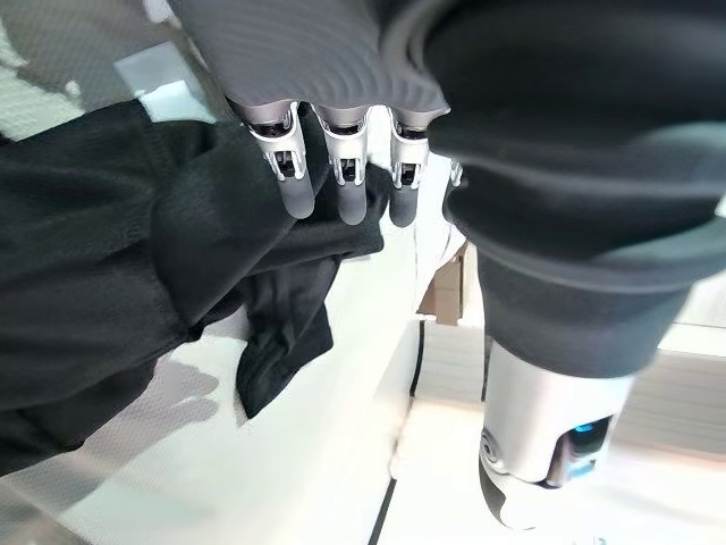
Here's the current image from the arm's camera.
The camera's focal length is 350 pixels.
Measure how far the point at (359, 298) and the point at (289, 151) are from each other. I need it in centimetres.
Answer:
Looks like 31.8cm.
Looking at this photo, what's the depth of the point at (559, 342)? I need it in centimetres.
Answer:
About 7.0cm from the camera.
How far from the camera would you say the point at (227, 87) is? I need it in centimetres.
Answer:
7.8cm.
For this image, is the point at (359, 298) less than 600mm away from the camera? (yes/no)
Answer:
Yes.
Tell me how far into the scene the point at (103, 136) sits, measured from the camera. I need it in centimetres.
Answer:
Close to 17.3cm.
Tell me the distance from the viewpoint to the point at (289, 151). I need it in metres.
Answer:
Looks like 0.118m.
